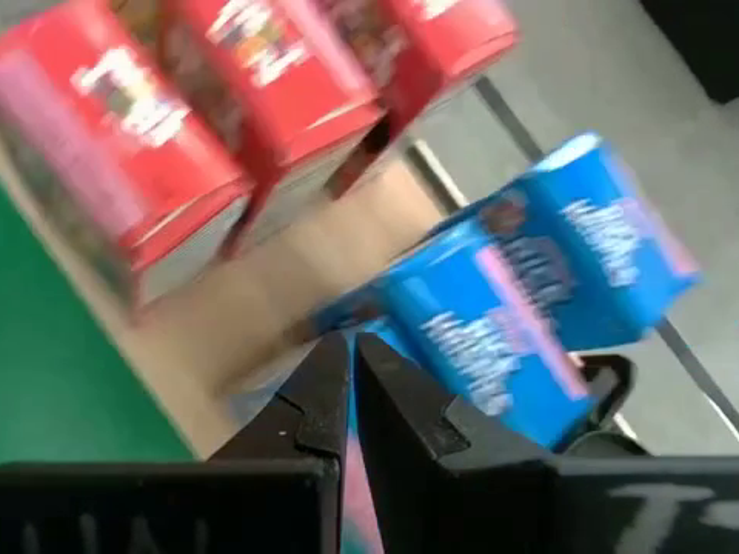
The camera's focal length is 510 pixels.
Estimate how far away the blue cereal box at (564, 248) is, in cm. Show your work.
Actual size ≈ 7.1 cm
Endpoints: (515, 180), (632, 341)
Size in pixels = √((632 − 515)² + (341 − 180)²) = 199 px
Depth = focal length × actual size ÷ size in pixels = 510 × 7.1 ÷ 199 = 18.2 cm
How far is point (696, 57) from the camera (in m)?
1.946
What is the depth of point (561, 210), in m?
0.176
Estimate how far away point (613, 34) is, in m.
1.924
